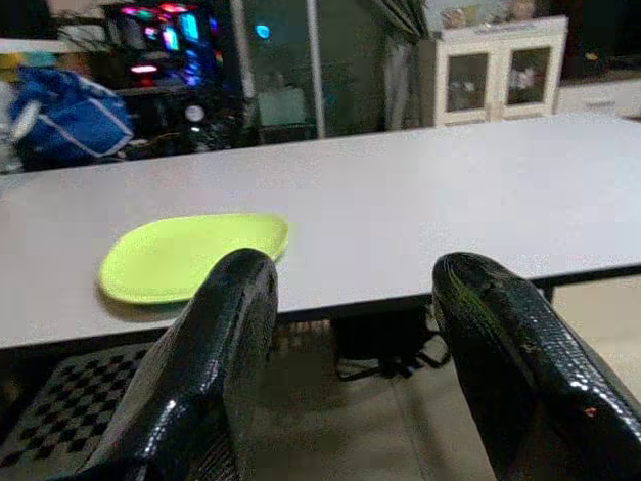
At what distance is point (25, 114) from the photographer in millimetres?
1014

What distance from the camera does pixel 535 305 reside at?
0.07 metres

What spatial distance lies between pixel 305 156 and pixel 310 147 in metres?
0.06

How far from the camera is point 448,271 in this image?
0.303 feet

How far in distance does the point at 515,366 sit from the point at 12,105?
50.81 inches

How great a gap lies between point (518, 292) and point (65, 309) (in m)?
0.43

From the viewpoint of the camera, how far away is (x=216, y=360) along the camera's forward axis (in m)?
0.06

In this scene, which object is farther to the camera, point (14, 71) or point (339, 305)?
point (14, 71)

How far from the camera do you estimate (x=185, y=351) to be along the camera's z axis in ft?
0.21

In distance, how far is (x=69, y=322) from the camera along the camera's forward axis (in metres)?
0.38

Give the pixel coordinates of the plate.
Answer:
[193, 257]

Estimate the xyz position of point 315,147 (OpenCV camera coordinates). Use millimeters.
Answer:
(-11, -200, 903)

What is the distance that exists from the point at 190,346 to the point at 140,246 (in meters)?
0.49

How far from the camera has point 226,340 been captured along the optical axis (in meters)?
0.07

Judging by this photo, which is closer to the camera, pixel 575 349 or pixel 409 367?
pixel 575 349

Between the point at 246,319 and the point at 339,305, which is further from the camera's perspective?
the point at 339,305

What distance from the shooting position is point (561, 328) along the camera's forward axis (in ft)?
0.22

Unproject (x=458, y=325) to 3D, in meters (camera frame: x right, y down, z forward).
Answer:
(0.029, 0.018, 0.087)
